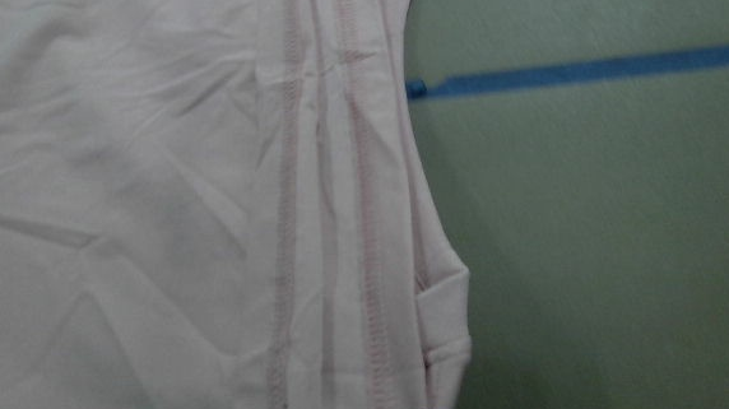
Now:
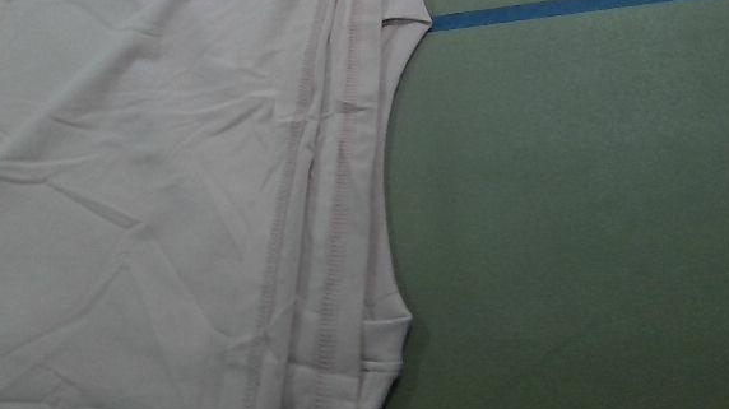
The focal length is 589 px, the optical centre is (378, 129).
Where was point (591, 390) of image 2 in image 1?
out of view
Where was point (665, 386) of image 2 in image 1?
out of view
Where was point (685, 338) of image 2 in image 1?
out of view
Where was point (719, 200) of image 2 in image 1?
out of view
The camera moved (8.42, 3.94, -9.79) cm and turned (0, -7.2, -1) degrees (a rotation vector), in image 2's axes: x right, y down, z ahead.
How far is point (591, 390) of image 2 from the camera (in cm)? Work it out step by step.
Match in image 1: out of view, so can't triangulate
Depth by eye ≈ 23.0 cm
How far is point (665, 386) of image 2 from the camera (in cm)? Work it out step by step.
Match in image 1: out of view, so can't triangulate
Depth by eye ≈ 22.4 cm
